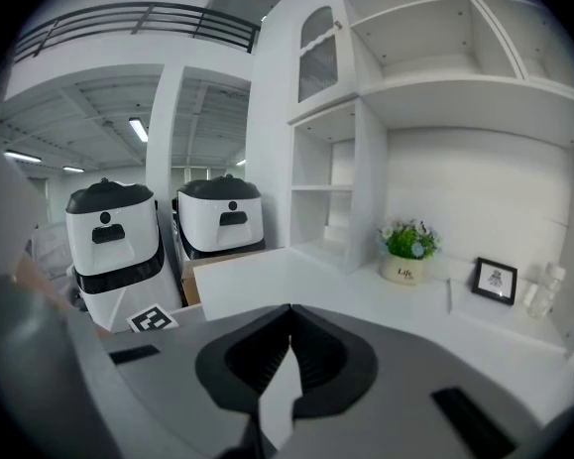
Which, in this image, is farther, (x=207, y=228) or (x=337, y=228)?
(x=207, y=228)

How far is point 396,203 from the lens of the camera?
46.1 centimetres

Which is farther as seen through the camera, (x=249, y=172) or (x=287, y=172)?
(x=249, y=172)

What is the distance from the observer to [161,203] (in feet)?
3.72

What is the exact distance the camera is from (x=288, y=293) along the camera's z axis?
0.34 meters

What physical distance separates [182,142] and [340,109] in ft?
14.98

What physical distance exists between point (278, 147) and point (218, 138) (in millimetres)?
3356

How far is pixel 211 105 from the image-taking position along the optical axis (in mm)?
1942

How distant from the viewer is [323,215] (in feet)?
2.30

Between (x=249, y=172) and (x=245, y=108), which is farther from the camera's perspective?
(x=245, y=108)

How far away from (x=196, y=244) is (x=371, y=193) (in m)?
0.86

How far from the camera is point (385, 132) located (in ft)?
1.33

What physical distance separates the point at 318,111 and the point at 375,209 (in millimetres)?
365

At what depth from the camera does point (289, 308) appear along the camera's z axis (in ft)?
0.33

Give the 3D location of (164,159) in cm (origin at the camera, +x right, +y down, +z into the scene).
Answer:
(-112.2, -63.8, 107.4)

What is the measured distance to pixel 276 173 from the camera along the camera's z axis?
42.04 inches

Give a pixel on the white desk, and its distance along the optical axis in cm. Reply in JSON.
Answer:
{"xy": [301, 273], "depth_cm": 43.1}

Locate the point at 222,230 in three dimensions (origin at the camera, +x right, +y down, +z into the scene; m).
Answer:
(-0.374, 0.005, 0.831)
